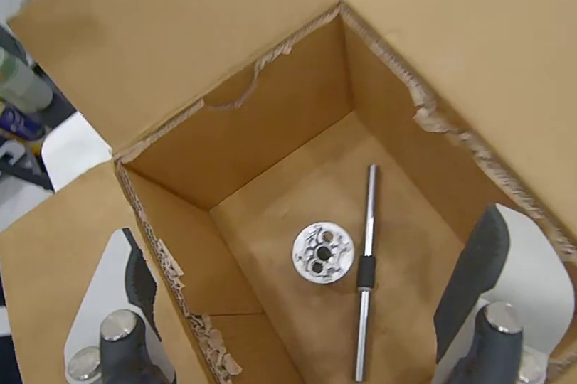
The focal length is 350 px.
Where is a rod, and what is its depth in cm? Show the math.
Position in the image: (367, 261)
Edges: (363, 380), (369, 167)
Span in pixels = √((369 - 363)² + (380 - 167)²) = 213 px
Physical span ≈ 21.8 cm
Distance from the camera = focal length × physical span / span in pixels = 350 × 21.8 / 213 = 35.8 cm
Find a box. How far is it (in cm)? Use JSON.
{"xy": [244, 99], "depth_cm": 31.4}
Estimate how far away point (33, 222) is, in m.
0.27
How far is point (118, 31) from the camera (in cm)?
26.7
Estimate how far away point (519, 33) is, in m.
0.23
